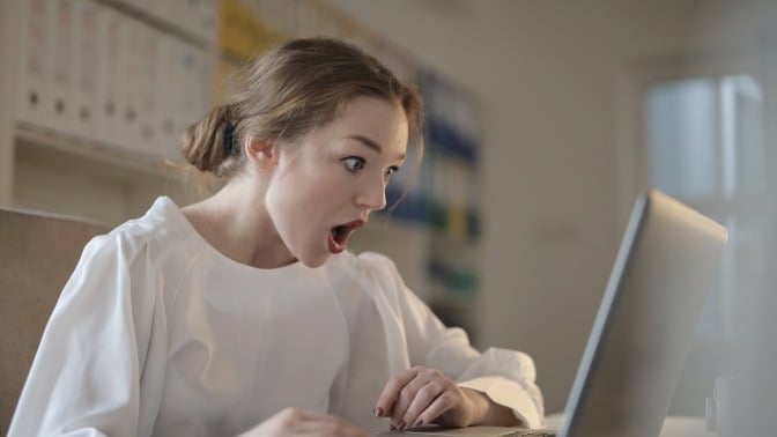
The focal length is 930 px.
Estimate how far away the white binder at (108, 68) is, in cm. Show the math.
Opposite edges: (109, 9), (108, 143)
Physical size ≈ 37.8 cm
Apparent size = √((109 − 108)² + (143 − 9)²) = 134 px
Distance = focal length × physical size / apparent size = 930 × 37.8 / 134 = 262.3 cm
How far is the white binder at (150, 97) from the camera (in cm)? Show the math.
Opposite edges: (148, 28), (148, 152)
Physical size ≈ 36.8 cm
Apparent size = 152 − 28 = 124 px
Distance = focal length × physical size / apparent size = 930 × 36.8 / 124 = 276.0 cm
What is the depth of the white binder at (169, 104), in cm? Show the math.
Opposite edges: (167, 36), (170, 158)
Physical size ≈ 37.3 cm
Apparent size = √((170 − 167)² + (158 − 36)²) = 122 px
Distance = focal length × physical size / apparent size = 930 × 37.3 / 122 = 284.3 cm
